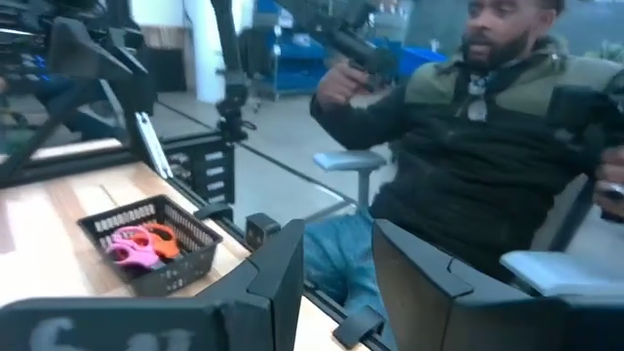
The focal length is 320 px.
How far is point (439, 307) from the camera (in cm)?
6.4
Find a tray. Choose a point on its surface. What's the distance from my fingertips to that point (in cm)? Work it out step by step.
Where the fingertips would meet: at (343, 233), depth: about 11.0 cm
Tray: at (154, 210), depth: about 45.8 cm
Ahead = object depth - fingertip depth = 45.8 - 11.0 = 34.8 cm
Right of the fingertips: about -24.3 cm
Down from the fingertips: about 2.7 cm
Total distance = sqrt(ahead^2 + right^2 + down^2) = sqrt(34.8^2 + (-24.3)^2 + 2.7^2) = 42.5 cm
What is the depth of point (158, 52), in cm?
361.0
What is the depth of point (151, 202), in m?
0.454
